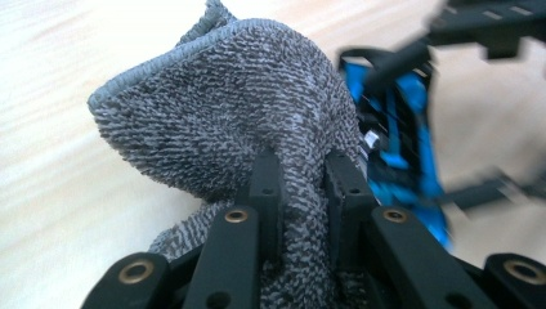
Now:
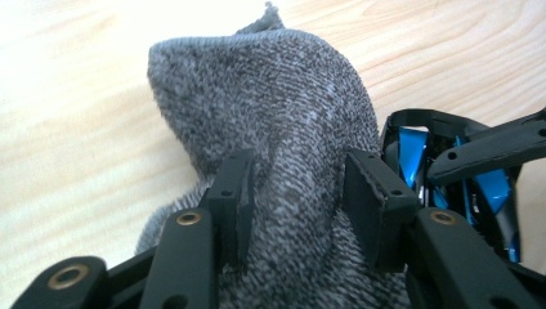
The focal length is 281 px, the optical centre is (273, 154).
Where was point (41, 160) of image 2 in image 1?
[87, 110]
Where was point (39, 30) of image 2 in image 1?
[69, 20]
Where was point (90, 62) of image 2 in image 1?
[112, 40]
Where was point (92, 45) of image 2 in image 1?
[111, 28]
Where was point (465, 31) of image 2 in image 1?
out of view
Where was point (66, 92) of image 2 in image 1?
[97, 63]
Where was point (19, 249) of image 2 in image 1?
[83, 166]
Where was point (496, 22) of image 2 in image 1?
out of view
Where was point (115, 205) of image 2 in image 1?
hidden
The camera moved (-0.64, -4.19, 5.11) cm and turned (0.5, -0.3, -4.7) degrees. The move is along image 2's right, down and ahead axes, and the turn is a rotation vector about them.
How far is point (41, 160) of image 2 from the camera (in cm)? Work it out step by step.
Match in image 1: (87, 110)
Lens distortion: small
Without the rotation = (87, 110) rotated by (-0.5, 0.3, 4.7) degrees = (93, 98)
Parallax in y = 98 - 160 = -62 px
Pixels from centre = 98 - 154 = -56 px
Depth = (focal length * move down - pixels from centre * move ahead) / parallax = (281 * (-4.19) - (-56) * 5.11) / (-62) = (-1177.39 - (-286.16)) / (-62) = -891.23 / (-62) = 14.4 cm
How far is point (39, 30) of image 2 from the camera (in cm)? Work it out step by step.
Match in image 1: (69, 20)
Lens distortion: small
Without the rotation = (69, 20) rotated by (-0.5, 0.3, 4.7) degrees = (84, 7)
Parallax in x = 84 - 39 = 45 px
Pixels from centre = 84 - 273 = -189 px
Depth = (focal length * move right - pixels from centre * move ahead) / parallax = (281 * (-0.64) - (-189) * 5.11) / 45 = (-179.84 - (-965.79)) / 45 = 785.95 / 45 = 17.5 cm
